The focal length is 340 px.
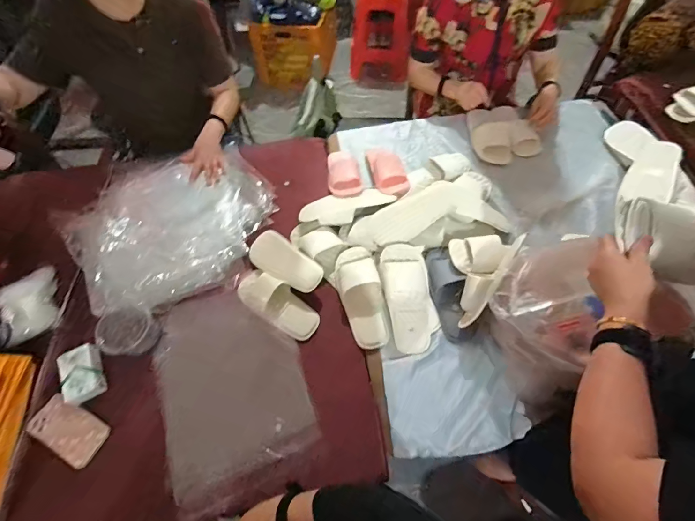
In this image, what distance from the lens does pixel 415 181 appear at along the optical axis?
0.973 m

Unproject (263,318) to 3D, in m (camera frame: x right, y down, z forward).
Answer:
(-0.192, 0.134, 0.774)

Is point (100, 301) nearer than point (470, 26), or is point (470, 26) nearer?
point (100, 301)

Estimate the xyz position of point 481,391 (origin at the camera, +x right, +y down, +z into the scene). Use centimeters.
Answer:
(28.0, 27.4, 70.5)

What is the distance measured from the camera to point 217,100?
1082 millimetres

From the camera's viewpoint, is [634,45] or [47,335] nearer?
[47,335]

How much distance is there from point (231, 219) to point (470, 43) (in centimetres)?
88.6

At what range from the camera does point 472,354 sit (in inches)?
29.13

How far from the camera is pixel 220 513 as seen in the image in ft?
2.023

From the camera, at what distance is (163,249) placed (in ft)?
2.737

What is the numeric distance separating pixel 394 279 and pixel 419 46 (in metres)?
0.785

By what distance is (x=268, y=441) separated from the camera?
0.674 m

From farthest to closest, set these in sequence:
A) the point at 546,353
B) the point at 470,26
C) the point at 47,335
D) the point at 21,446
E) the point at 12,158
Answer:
the point at 12,158, the point at 470,26, the point at 47,335, the point at 21,446, the point at 546,353

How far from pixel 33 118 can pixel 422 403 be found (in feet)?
6.007

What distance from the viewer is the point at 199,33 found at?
4.161 ft

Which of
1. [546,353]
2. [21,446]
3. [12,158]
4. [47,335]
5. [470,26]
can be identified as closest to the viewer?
[546,353]

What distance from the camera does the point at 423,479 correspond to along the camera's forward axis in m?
1.148

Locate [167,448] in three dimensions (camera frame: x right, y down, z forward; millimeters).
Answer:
(-358, 374, 672)

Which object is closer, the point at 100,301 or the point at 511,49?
the point at 100,301

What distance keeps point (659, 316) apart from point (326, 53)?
2.090 m

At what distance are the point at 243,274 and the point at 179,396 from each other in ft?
0.967

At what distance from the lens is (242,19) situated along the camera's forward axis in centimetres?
194.4

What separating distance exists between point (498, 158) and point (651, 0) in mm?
869
